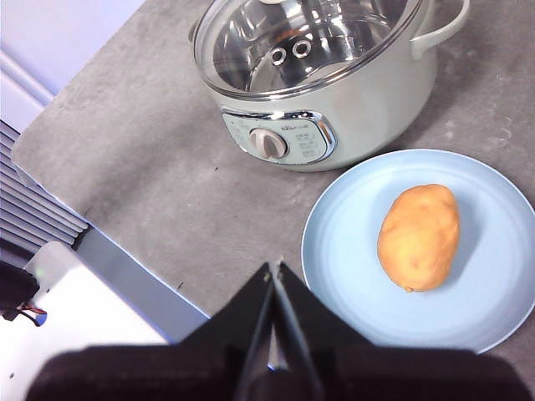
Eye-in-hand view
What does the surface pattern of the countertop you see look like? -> Mottled grey, like stone or concrete
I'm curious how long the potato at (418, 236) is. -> approximately 88 mm
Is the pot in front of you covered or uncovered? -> The pot is covered with a glass lid.
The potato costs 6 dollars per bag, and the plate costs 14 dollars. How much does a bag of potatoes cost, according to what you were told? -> A bag of potatoes costs 6 dollars.
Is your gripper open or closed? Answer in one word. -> Closed
